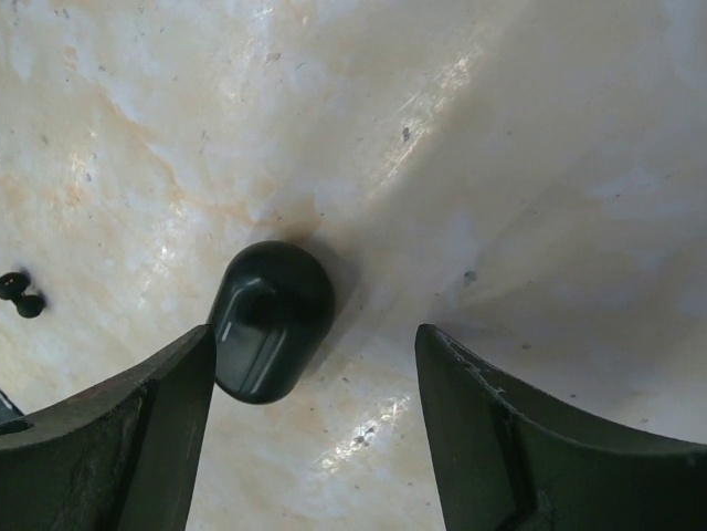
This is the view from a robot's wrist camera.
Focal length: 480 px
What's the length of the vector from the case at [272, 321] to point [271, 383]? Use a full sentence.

A straight line from the case at [272, 321] to point [271, 383] would be 2.5 centimeters long.

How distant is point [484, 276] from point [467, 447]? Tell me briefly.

From point [467, 447] to point [484, 276] it is 5.3 centimeters.

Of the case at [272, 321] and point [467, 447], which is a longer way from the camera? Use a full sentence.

Looking at the case at [272, 321] and point [467, 447], the one further back is the case at [272, 321].

